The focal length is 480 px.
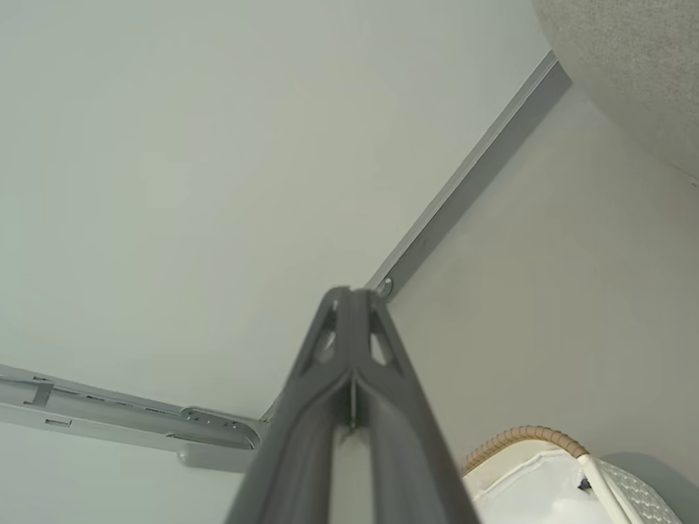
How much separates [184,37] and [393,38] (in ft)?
0.825

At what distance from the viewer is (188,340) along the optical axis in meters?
0.823

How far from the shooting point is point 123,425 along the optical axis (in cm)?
78.7

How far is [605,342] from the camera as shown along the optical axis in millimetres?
519

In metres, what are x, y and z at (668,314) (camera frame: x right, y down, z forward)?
(0.313, 0.052, 0.476)

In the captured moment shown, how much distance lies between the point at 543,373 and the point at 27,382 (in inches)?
31.41

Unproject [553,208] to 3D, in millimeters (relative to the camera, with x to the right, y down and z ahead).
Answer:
(270, -70, 645)

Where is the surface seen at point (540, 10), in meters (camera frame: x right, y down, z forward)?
(0.138, -0.182, 0.348)

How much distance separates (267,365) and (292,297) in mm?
167

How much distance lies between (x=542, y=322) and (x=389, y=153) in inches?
12.02

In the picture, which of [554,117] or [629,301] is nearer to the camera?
[629,301]

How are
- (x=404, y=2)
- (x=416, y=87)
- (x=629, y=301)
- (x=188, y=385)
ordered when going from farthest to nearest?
(x=188, y=385) → (x=416, y=87) → (x=404, y=2) → (x=629, y=301)

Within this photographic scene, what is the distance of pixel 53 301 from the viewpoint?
0.722 metres

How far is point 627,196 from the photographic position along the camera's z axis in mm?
560

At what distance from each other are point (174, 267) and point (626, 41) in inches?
25.32

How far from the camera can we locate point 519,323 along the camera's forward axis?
0.625 metres

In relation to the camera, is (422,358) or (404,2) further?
(422,358)

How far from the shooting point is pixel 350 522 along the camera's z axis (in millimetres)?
761

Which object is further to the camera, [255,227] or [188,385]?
[188,385]

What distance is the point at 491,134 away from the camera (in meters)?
0.703

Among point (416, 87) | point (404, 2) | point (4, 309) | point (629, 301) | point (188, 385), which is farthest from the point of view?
point (188, 385)

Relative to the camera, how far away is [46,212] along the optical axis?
2.089 ft

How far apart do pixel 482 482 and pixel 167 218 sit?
523 mm
